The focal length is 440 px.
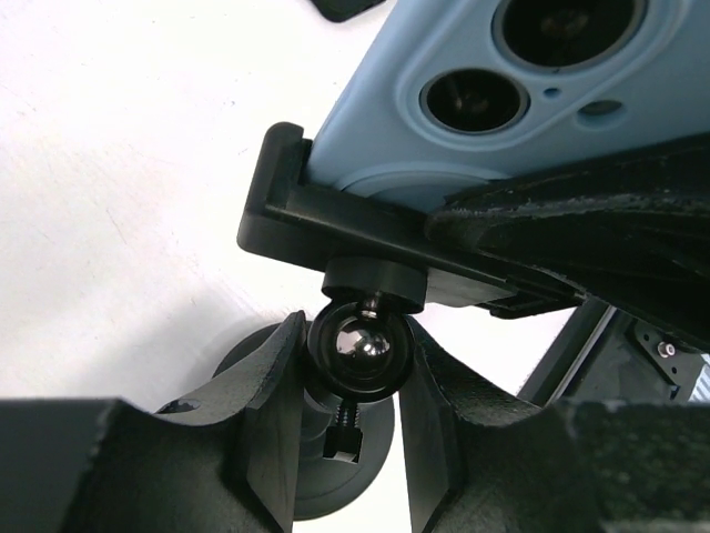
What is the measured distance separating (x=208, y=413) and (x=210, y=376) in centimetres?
20.2

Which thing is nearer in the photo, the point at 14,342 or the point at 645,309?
the point at 645,309

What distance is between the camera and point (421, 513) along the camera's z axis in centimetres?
9.6

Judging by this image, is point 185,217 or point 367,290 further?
point 185,217

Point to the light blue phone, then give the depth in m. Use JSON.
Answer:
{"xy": [444, 100], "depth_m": 0.070}

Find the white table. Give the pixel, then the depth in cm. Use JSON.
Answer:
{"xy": [122, 200], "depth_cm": 25.8}

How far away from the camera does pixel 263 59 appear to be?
30.6 centimetres

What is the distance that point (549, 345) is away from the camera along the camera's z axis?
34.0 centimetres

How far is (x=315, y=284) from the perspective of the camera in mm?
288

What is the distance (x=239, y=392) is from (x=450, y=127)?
61 mm

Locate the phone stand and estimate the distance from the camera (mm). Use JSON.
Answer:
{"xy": [372, 283], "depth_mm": 111}

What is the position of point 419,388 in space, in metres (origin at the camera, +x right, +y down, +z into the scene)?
(0.014, 0.025, 0.095)

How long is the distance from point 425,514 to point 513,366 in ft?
0.852

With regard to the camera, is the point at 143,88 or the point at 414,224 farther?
the point at 143,88

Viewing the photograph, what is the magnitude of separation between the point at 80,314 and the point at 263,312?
0.331 feet

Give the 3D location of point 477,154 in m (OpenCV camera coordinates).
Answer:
(0.022, -0.022, 0.079)

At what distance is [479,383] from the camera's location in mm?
88

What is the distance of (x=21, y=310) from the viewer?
9.10 inches

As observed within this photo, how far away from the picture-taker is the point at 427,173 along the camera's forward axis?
8.9 centimetres

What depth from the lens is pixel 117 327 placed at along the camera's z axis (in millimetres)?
245
